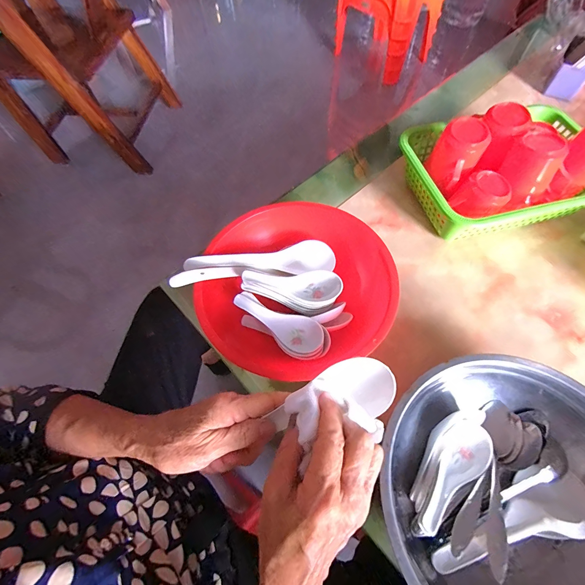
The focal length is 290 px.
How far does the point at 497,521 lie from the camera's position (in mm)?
288

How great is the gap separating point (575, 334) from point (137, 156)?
1530mm

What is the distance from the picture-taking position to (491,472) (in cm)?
31.7

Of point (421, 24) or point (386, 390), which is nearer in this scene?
point (386, 390)

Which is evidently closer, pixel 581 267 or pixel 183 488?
pixel 183 488

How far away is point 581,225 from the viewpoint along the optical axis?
483 millimetres

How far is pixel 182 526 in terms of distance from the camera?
0.333 m

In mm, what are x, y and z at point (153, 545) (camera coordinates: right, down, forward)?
(-129, 235, 272)

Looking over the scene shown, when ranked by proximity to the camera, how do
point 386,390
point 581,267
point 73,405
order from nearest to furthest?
point 386,390
point 73,405
point 581,267

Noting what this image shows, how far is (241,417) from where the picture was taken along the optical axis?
245 mm

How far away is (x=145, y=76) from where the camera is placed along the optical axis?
64.93 inches

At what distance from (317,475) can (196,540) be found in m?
0.243

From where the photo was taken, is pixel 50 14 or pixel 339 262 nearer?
pixel 339 262

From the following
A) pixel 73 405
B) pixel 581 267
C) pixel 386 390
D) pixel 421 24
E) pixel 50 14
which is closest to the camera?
pixel 386 390

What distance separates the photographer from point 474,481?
0.314m

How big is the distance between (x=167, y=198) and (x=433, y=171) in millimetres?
1363

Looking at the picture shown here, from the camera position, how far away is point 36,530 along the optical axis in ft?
0.659

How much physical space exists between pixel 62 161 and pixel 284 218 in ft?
5.044

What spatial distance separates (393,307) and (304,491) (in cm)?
22.3

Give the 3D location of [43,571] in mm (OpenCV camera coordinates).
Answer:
(-150, 168, 176)

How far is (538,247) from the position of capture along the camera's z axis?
47.5 centimetres

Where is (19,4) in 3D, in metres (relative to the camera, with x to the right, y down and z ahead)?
(-1.232, -1.299, 1.321)

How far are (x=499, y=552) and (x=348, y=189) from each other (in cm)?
52.0
